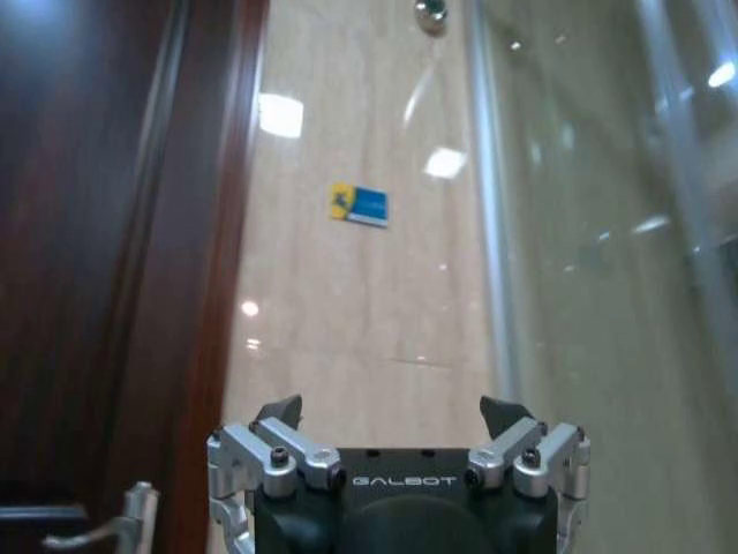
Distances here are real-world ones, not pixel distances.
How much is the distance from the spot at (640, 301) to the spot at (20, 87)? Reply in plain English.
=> The spot at (20, 87) lies at a distance from the spot at (640, 301) of about 111.4 cm.
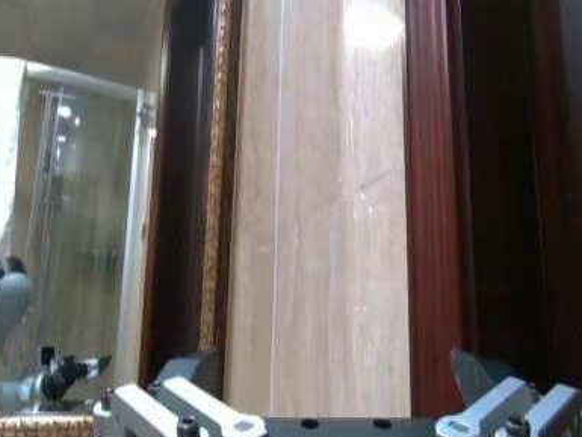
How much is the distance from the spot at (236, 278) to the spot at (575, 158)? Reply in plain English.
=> The spot at (575, 158) lies at a distance from the spot at (236, 278) of about 52.9 cm.
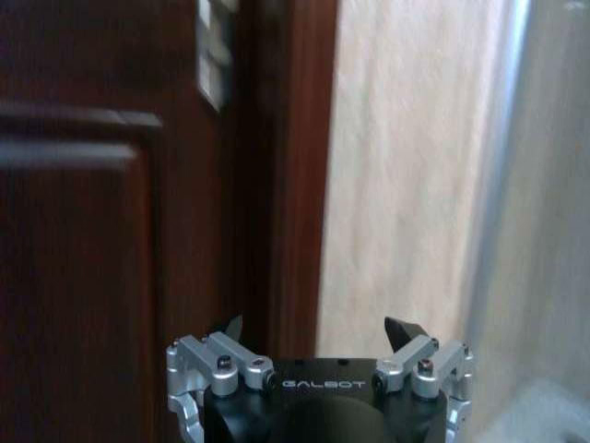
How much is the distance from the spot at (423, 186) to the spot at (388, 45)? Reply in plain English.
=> The spot at (388, 45) lies at a distance from the spot at (423, 186) of about 21.5 cm.
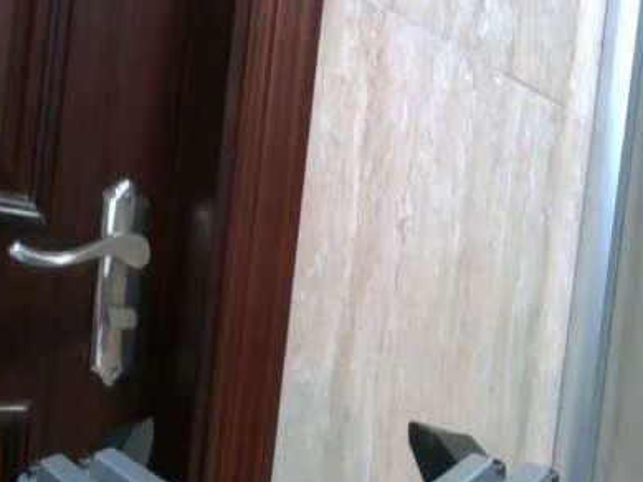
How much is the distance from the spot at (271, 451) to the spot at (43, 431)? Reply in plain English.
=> The spot at (43, 431) lies at a distance from the spot at (271, 451) of about 20.9 cm.
